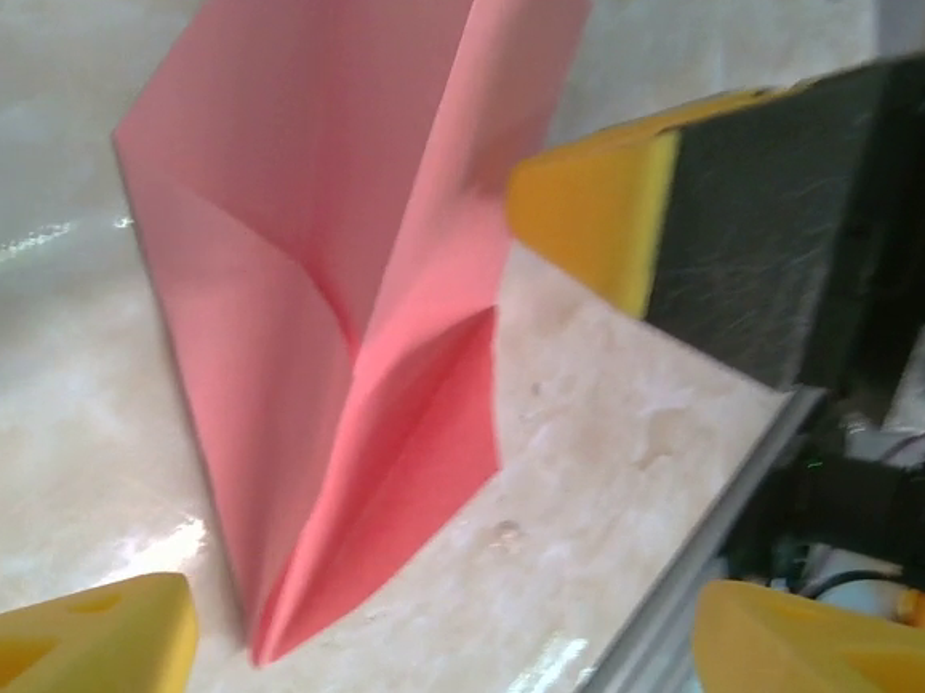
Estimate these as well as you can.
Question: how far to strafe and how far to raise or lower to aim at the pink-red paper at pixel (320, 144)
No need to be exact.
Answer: 33 mm left, 55 mm up

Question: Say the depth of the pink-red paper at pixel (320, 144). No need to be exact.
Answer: 162 mm

